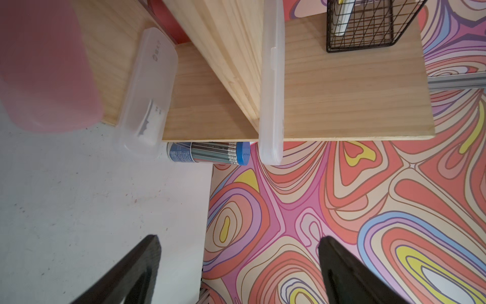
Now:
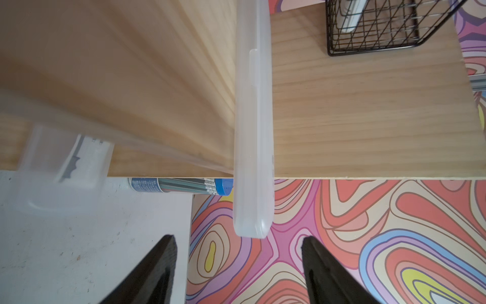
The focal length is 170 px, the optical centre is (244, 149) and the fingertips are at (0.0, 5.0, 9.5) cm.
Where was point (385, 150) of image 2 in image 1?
[362, 119]
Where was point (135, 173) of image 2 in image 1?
[181, 137]
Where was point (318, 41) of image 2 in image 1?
[320, 41]
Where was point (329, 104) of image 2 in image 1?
[325, 87]
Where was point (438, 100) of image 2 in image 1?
[401, 84]
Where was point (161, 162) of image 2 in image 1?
[201, 129]
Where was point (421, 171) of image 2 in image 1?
[386, 133]
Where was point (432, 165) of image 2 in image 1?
[394, 128]
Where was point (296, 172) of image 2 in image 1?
[298, 134]
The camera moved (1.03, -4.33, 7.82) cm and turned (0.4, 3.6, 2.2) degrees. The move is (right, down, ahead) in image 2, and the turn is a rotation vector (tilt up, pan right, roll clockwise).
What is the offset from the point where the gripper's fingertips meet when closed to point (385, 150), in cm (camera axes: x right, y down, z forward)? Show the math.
Match in image 1: (362, 119)
Lens distortion: small
With the camera's turn undone = (362, 119) rotated by (-0.4, -3.6, -2.2) degrees = (346, 117)
Shift in x = 346 − 385 = -39 px
Pixels from centre = 346 − 244 = 102 px
Depth = (focal length × move right − pixels from centre × move ahead) ÷ shift = (170 × 1.03 − 102 × 7.82) ÷ (-39) = (175.1 − 797.64) ÷ (-39) = -622.54 ÷ (-39) = 16.0 cm
Right of the camera = (x − centre x) × depth ÷ focal length = (385 − 244) × 16.0 ÷ 170 = 13.3 cm
Down from the camera = (y − centre y) × depth ÷ focal length = (150 − 149) × 16.0 ÷ 170 = 0.1 cm
From the fingertips = (right, down, depth) − fingertips = (13.3, 0.1, 16.0) − (0.0, 5.0, 9.5) = (13.3, -4.9, 6.5) cm
Would closing now pinch that exact spot? no
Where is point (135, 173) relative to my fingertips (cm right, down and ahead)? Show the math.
Match in image 1: (181, 137)
Lens distortion: small
With the camera's turn undone = (181, 137) rotated by (-0.4, -3.6, -2.2) degrees = (168, 141)
Shift in x = 168 − 135 = 33 px
Pixels from centre = 168 − 244 = -76 px
Depth = (focal length × move right − pixels from centre × move ahead) ÷ shift = (170 × 1.03 − (-76) × 7.82) ÷ 33 = (175.1 − (-594.32)) ÷ 33 = 769.42 ÷ 33 = 23.3 cm
Right of the camera ≈ -14.9 cm
Down from the camera ≈ 3.1 cm
From the fingertips = (right, down, depth) − fingertips = (-14.9, 3.1, 23.3) − (0.0, 5.0, 9.5) = (-14.9, -1.9, 13.8) cm
Would closing now pinch that exact spot? no
